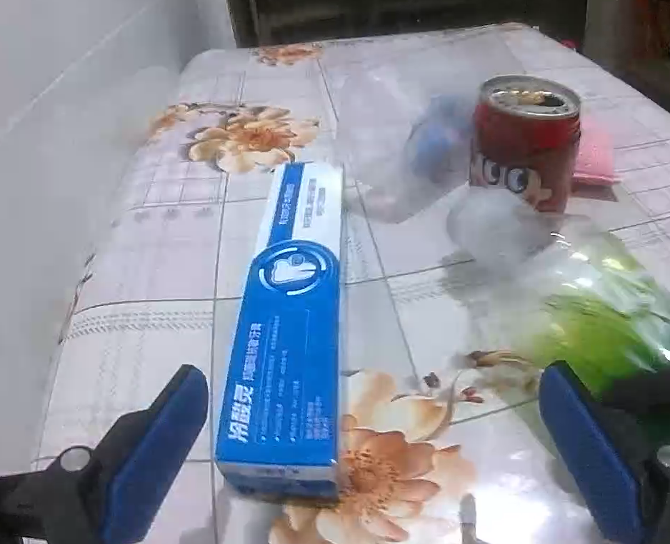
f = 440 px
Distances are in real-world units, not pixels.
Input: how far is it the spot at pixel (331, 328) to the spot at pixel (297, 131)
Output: About 26.0 centimetres.
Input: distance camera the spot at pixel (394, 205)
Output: About 29.7 centimetres.
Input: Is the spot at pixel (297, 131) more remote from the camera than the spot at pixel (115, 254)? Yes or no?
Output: Yes.
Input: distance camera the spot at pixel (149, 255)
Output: About 27.4 centimetres.
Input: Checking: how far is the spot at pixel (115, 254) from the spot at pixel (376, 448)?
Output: About 21.3 centimetres.
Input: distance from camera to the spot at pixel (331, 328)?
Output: About 18.6 centimetres.
